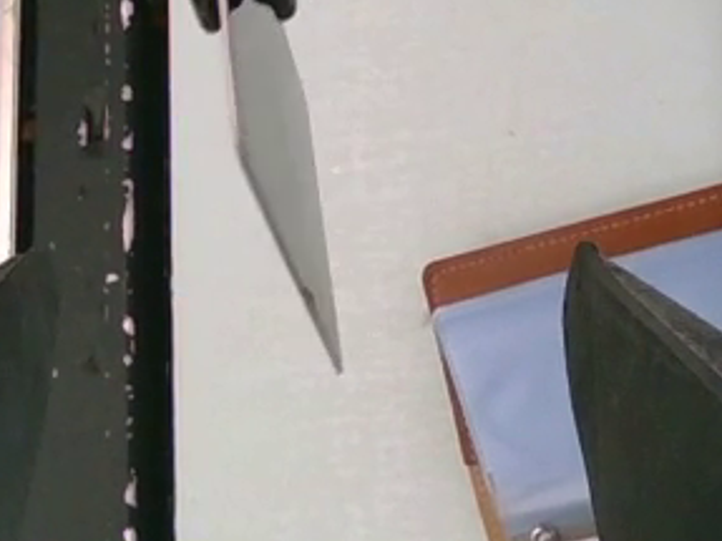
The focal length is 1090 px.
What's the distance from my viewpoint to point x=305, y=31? 35.3 cm
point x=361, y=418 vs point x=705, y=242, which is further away point x=361, y=418
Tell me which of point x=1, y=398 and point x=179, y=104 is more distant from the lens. point x=179, y=104
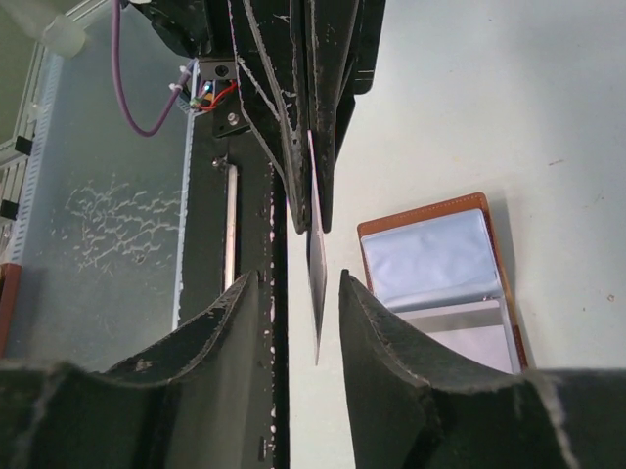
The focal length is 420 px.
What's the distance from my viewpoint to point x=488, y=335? 29.3 cm
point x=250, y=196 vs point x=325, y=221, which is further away point x=250, y=196
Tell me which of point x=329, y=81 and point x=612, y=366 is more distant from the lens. point x=612, y=366
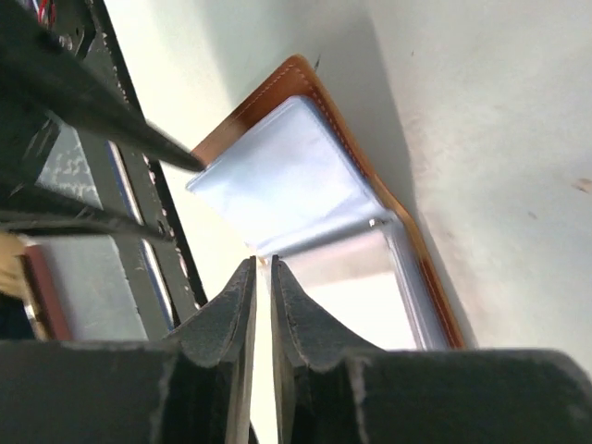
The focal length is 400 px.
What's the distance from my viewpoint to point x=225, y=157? 19.5 cm
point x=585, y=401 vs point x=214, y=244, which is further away point x=214, y=244
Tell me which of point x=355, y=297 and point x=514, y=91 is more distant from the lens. point x=355, y=297
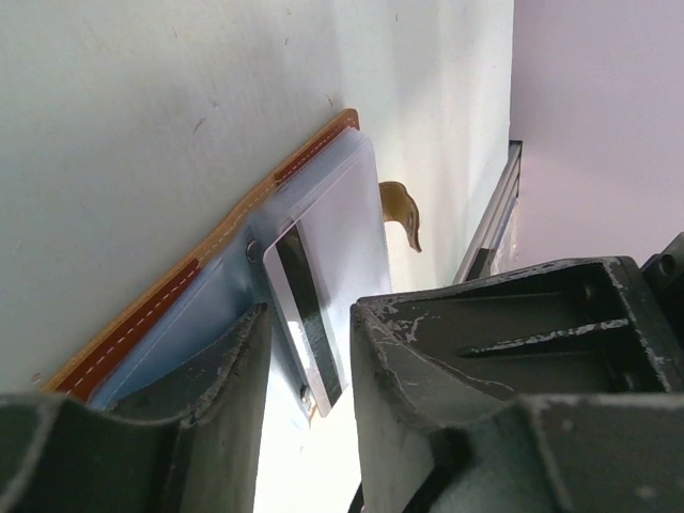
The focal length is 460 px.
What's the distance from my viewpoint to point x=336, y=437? 22.2 cm
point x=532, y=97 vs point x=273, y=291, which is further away point x=532, y=97
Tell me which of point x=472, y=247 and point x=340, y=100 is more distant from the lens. point x=472, y=247
